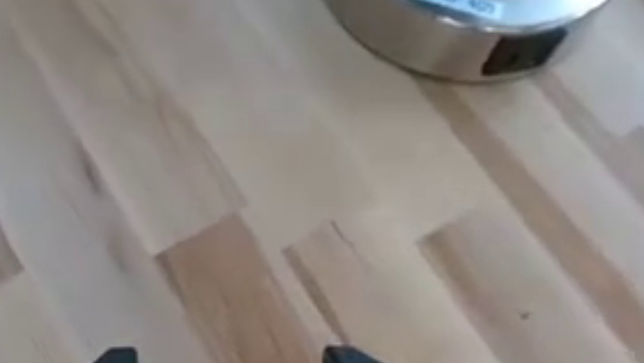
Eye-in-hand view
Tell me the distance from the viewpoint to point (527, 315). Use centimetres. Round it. 29 centimetres.
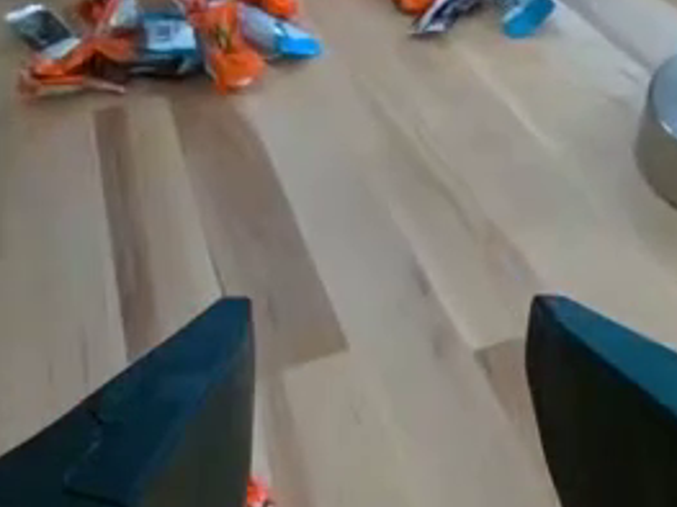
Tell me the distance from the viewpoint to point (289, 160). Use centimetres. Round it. 44 centimetres.
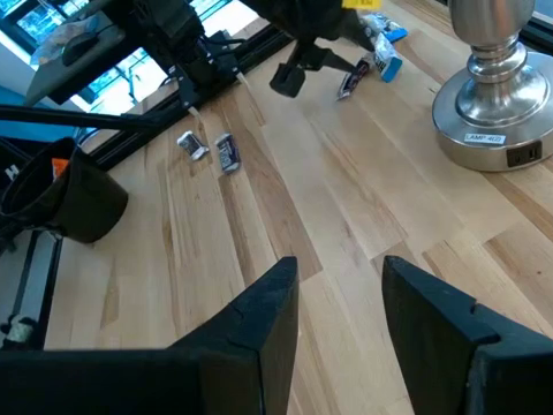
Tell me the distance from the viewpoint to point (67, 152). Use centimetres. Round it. 63 centimetres.
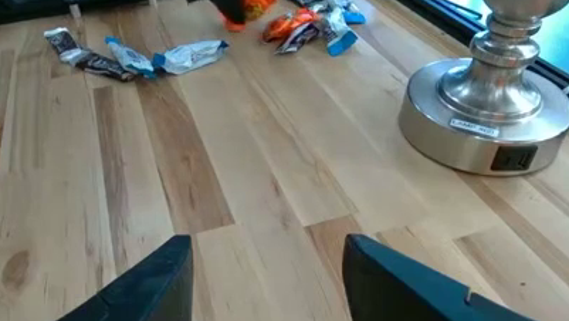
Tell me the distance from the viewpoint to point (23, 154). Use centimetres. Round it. 38 centimetres.
